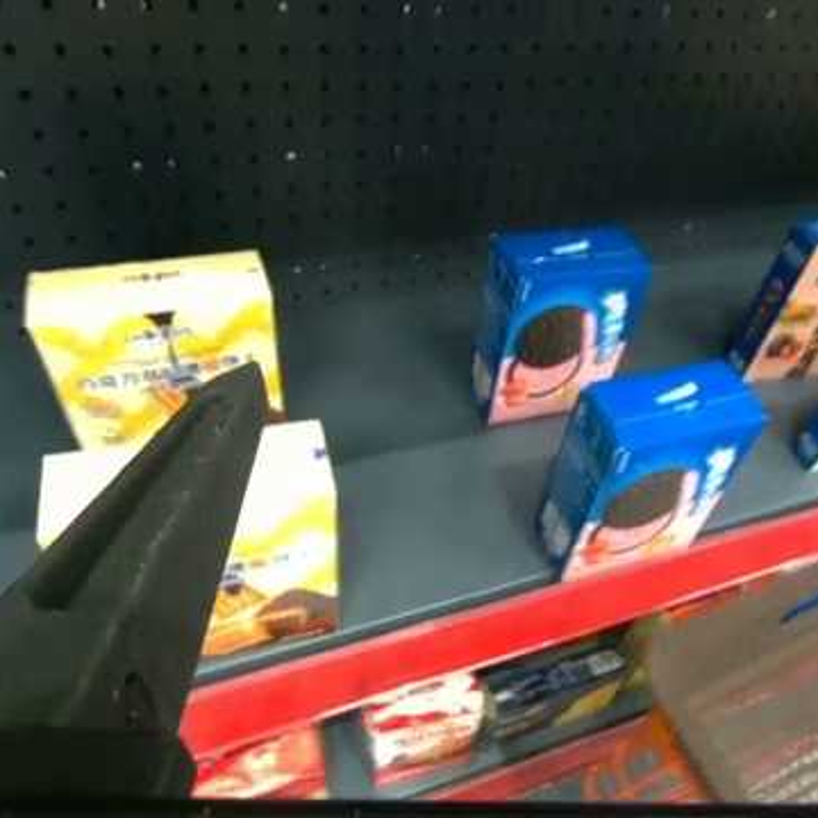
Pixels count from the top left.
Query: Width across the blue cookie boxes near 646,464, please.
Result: ~14.1 cm
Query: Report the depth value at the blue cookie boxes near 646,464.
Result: ~41.6 cm
